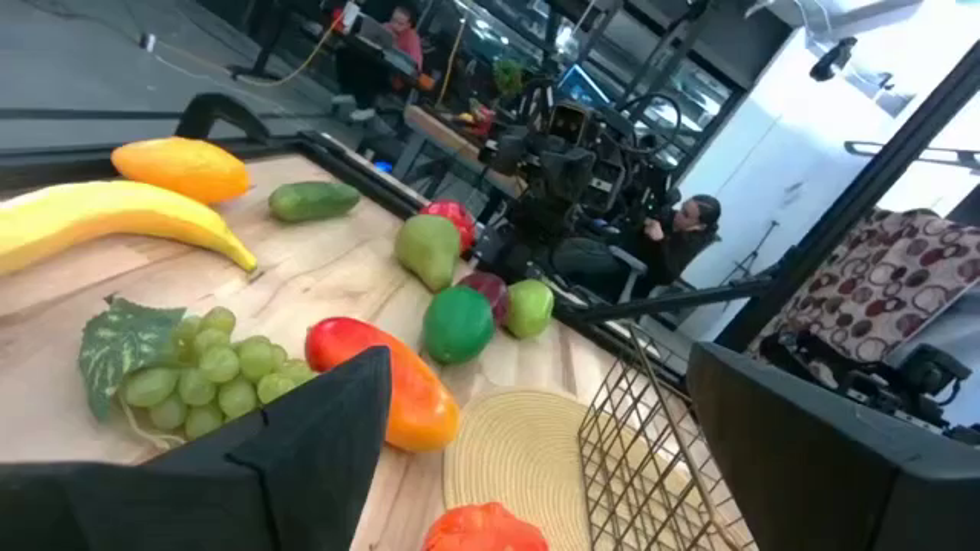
Turning the photo upside down by spinning it 180 degrees, on which side would the yellow banana appear, right or left?
1. right 2. left
1
Should the camera swing left or right to bring the yellow banana toward the centre of the view?
1. left 2. right
1
To centre the orange fruit at column 186, row 166 in a zoomed-in view, which direction should the view window pan, right or left?
1. left 2. right
1
After a top-bottom mirror of this image, would the orange fruit at column 186, row 166 sit in the left or right half?
1. left 2. right
1
